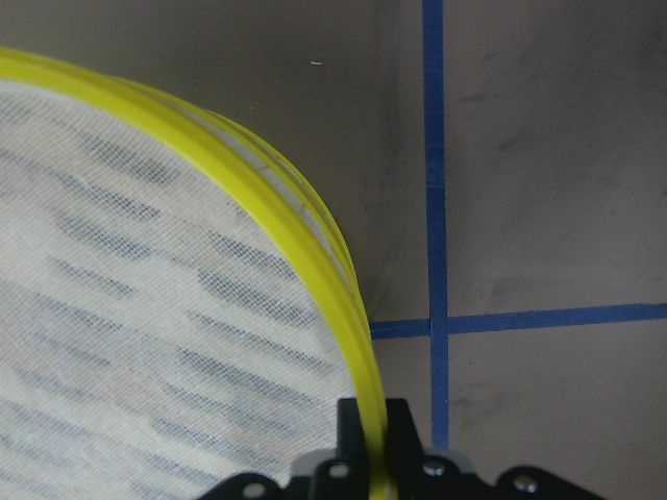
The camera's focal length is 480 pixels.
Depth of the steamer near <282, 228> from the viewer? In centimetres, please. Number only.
11.2
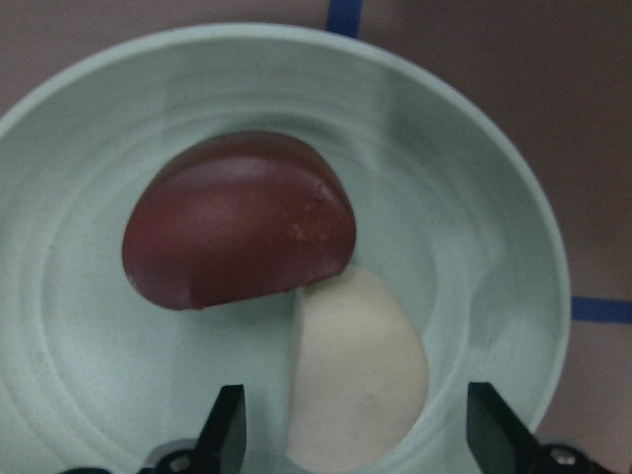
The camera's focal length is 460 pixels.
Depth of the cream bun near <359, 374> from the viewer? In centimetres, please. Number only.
13.1
